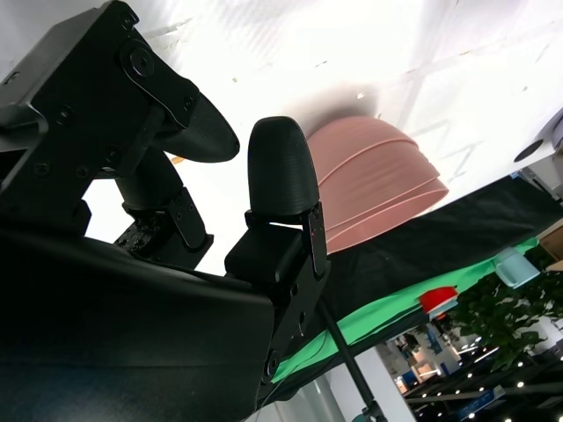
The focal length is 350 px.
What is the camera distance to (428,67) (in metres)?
0.313

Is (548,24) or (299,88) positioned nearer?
(299,88)

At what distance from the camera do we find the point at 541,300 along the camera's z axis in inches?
135.97

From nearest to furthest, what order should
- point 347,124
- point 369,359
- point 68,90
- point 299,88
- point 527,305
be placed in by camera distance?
point 68,90
point 299,88
point 347,124
point 369,359
point 527,305

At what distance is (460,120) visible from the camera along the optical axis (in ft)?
1.409

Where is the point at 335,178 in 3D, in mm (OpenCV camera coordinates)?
(43, -29, 286)

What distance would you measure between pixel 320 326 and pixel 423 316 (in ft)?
1.501

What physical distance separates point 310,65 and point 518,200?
3.003 ft

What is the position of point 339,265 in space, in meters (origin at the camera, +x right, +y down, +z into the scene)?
(0.137, 0.126, 0.850)

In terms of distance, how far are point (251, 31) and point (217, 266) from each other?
0.992ft

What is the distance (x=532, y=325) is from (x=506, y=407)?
1747 millimetres

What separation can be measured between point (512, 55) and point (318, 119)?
237 mm

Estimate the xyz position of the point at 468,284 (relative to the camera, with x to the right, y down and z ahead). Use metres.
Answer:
(0.531, 0.204, 0.990)

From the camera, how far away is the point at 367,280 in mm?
826

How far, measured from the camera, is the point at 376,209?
0.886 ft

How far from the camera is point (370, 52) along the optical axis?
0.265m

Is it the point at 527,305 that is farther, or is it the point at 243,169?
the point at 527,305

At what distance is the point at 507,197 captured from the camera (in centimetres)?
92.7

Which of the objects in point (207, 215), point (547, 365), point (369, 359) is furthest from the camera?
point (547, 365)

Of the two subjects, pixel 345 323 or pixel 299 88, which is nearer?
pixel 299 88

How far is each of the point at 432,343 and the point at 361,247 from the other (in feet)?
16.171

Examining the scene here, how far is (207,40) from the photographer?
0.196 meters

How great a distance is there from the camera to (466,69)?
1.134 feet
